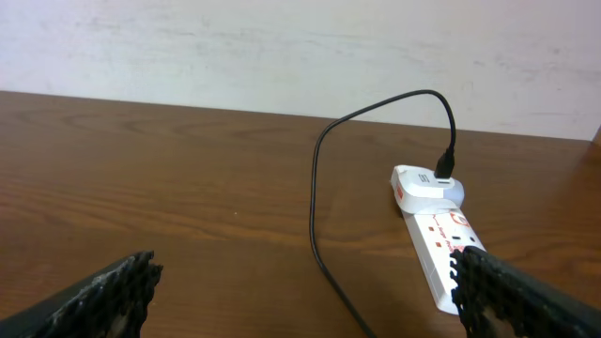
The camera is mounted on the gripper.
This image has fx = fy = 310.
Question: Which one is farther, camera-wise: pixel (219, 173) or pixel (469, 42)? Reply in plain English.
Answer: Seen from the camera, of pixel (219, 173) and pixel (469, 42) the further one is pixel (469, 42).

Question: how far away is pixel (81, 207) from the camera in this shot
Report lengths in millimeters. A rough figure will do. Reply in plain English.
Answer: Relative to the camera, pixel (81, 207) sits at a depth of 348 mm.

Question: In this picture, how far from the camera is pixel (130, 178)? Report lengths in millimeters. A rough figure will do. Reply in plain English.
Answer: From the lens, pixel (130, 178) is about 400 mm away.

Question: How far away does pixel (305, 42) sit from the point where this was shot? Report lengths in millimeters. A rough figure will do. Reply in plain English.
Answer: The camera sees pixel (305, 42) at a depth of 545 mm.

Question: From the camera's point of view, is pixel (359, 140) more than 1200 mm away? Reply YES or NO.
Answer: NO.

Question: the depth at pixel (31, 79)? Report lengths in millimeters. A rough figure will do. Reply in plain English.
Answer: The picture puts pixel (31, 79) at a depth of 603 mm.

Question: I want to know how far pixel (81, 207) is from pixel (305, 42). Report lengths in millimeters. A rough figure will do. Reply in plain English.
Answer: A string stretched from pixel (81, 207) to pixel (305, 42) would measure 426 mm.

